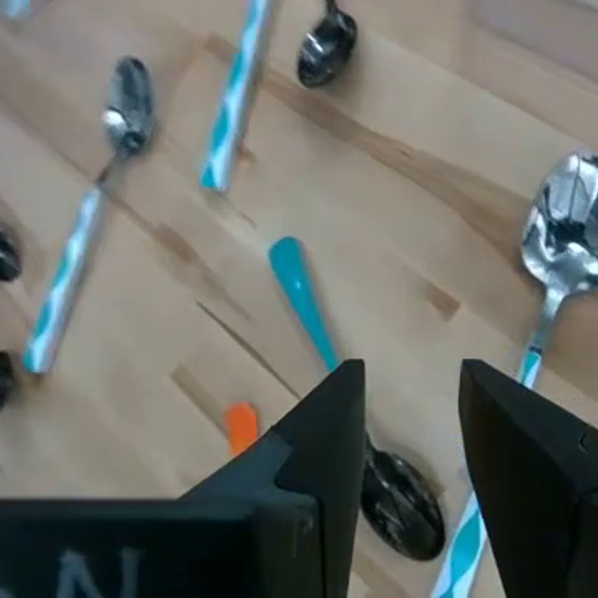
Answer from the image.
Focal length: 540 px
Suppose the frame gets spun around a half turn. Would the striped handle at (462, 552) then be to the right or left of the teal-handled spoon at (306, 304)?
left
If the gripper was sweeping leftward in the camera view to line up with the teal-handled spoon at (306, 304) and stopped now, which describes its error, overshot or stopped short?
stopped short
Suppose the striped handle at (462, 552) gets bumped leftward in the photo. Does that move it toward the centre?
yes
